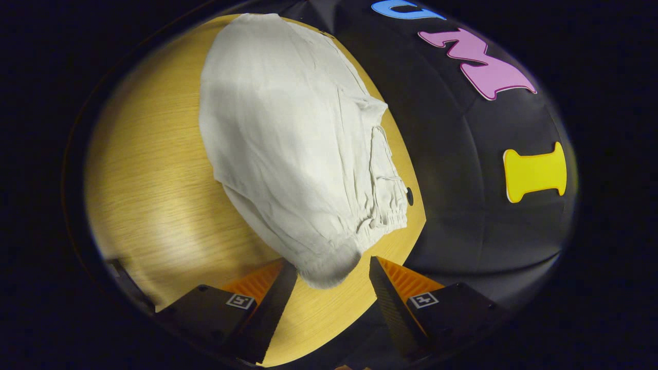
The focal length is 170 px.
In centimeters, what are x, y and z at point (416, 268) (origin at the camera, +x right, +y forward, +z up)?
(33.2, 50.1, -34.6)

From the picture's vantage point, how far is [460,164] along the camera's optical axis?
389 millimetres

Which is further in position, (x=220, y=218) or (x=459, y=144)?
(x=459, y=144)

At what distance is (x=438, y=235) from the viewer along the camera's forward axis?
1.688 ft

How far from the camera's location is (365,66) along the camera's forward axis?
1.523 feet

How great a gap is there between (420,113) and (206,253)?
2.006ft

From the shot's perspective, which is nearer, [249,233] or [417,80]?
[249,233]

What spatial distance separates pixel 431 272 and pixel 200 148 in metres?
0.72

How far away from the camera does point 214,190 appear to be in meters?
0.11

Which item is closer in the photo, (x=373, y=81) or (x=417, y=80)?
(x=417, y=80)

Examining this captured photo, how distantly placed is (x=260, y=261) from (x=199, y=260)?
0.06 meters

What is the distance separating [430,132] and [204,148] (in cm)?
56.5

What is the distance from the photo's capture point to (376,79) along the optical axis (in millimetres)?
473

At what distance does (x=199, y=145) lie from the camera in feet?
0.33

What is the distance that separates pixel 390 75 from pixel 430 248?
73.3cm

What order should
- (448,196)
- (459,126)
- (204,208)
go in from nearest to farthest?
1. (204,208)
2. (459,126)
3. (448,196)

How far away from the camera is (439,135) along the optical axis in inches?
16.19

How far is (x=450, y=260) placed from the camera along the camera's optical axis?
0.43 meters

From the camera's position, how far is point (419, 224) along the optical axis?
466mm

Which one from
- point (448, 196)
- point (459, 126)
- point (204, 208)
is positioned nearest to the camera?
point (204, 208)

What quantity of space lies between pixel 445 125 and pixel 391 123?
0.19 m

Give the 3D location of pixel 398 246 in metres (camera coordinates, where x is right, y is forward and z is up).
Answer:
(0.147, 0.315, -0.140)

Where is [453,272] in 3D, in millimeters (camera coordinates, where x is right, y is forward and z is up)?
(453, 400, -345)
